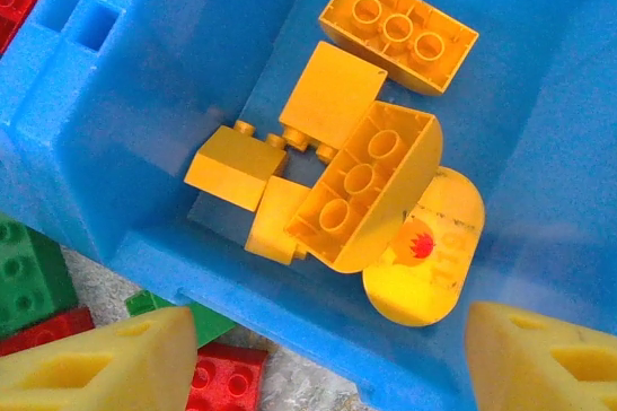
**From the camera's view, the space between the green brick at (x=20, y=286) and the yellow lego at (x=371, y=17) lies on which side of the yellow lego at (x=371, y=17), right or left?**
Left.

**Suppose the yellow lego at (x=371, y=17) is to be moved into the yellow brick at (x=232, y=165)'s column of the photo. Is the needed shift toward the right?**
No.

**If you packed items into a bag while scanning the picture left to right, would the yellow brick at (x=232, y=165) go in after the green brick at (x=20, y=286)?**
Yes.

